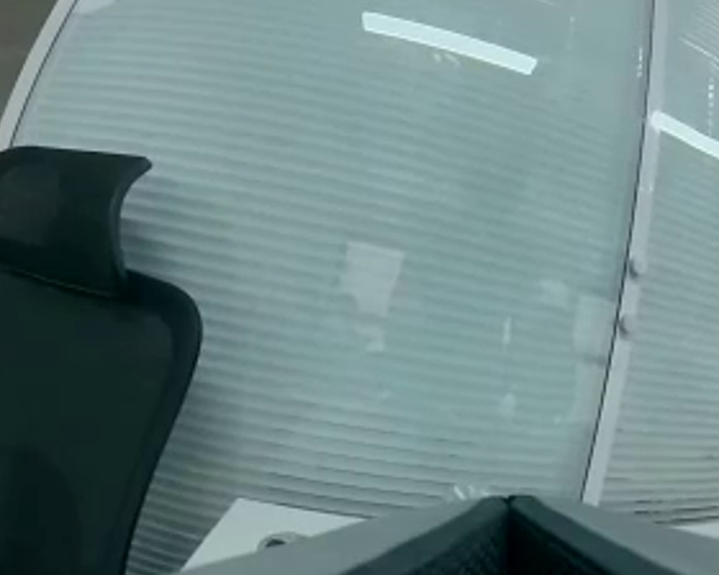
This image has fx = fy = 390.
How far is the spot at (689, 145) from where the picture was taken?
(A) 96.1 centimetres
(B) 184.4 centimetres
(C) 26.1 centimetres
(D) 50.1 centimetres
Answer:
(D)
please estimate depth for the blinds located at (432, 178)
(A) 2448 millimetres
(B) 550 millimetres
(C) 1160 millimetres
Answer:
(B)
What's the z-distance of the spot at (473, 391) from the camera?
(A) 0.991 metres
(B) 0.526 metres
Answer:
(B)
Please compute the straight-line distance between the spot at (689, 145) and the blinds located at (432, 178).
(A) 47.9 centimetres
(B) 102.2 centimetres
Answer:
(A)
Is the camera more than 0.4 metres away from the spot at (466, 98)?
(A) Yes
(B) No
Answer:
(A)
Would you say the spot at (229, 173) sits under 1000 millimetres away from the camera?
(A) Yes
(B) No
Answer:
(A)
